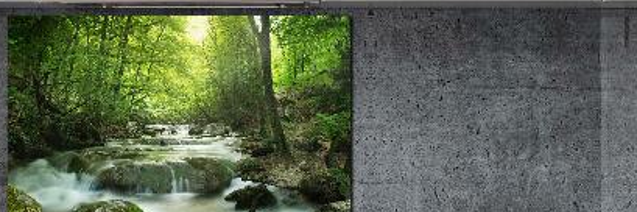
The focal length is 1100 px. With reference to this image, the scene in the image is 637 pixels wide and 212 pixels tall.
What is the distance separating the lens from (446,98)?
2.51 m

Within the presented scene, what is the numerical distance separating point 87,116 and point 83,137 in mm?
51

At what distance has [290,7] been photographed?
2465 millimetres

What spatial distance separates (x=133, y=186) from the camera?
253 centimetres

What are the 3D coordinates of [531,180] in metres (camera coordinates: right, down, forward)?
(0.49, 0.17, 2.52)

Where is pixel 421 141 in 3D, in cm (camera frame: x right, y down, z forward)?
(24, 8, 252)

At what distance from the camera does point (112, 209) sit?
99.3 inches

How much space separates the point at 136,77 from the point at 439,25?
2.31 feet

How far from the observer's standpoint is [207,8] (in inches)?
98.2

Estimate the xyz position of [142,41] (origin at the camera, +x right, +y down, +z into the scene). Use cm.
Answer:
(-40, -15, 252)

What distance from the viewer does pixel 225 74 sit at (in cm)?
251

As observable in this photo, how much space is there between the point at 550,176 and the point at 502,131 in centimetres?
15

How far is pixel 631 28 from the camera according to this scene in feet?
8.25

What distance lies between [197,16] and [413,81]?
52 centimetres

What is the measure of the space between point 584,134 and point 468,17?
1.24 ft

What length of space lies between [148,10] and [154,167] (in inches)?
14.2

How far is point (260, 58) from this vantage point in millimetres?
2515

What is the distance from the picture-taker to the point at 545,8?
2.51 m
